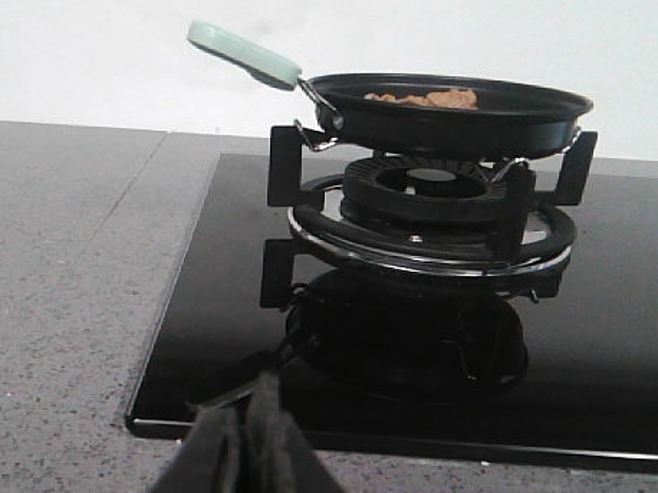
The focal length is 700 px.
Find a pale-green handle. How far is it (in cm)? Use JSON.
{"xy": [240, 52], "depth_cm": 36.0}
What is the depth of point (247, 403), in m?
0.272
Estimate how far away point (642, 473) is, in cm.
24.6
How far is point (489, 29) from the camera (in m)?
0.662
